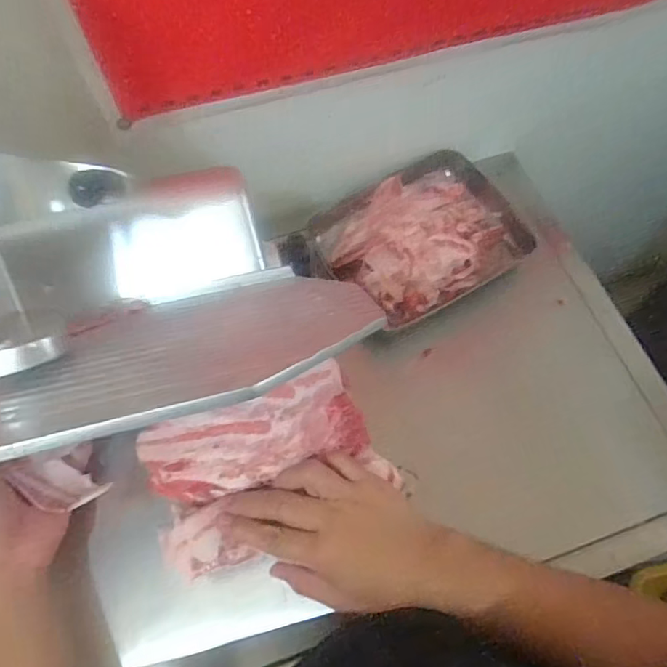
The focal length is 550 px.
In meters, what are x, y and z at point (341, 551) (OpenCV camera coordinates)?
(0.006, 0.166, 0.416)

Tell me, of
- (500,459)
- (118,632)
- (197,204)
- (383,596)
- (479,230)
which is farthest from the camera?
(500,459)

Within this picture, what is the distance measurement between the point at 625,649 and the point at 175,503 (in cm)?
36.5

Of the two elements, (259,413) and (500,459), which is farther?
(500,459)

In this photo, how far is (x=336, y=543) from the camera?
416 mm

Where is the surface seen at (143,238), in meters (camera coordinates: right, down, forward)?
(-0.193, -0.096, 0.555)

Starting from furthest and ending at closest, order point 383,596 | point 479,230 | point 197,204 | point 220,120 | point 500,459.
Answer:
point 500,459
point 479,230
point 220,120
point 197,204
point 383,596

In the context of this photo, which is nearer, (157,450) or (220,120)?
(157,450)

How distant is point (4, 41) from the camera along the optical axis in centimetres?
55.1

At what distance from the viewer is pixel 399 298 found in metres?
0.815

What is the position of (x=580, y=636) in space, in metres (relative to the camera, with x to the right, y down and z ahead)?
(0.181, 0.222, 0.401)

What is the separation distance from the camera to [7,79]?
57.2 centimetres

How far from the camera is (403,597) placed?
408 millimetres

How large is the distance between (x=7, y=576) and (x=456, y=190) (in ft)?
2.591

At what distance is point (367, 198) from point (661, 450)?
22.22 inches

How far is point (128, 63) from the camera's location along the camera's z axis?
624 millimetres

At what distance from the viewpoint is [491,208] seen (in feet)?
2.945

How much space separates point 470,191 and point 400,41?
27.5cm

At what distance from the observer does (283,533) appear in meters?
0.421

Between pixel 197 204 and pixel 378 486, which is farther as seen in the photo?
pixel 197 204

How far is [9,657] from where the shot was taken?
0.371 metres

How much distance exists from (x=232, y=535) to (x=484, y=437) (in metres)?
0.657

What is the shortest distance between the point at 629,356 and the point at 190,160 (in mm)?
666
